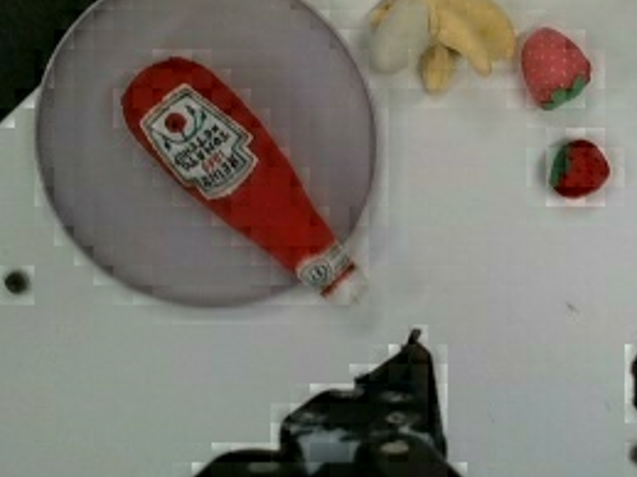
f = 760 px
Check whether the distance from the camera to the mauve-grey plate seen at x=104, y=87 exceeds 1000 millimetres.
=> No.
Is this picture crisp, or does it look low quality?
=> It looks low quality, with soft detail and blocky compression marks.
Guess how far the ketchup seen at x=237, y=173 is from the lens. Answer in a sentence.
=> It's about 503 millimetres away.
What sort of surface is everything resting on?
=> A plain, pale white surface
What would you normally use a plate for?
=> Serving or holding food
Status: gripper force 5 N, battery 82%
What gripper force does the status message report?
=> The status message reports a gripper force of 5 N.
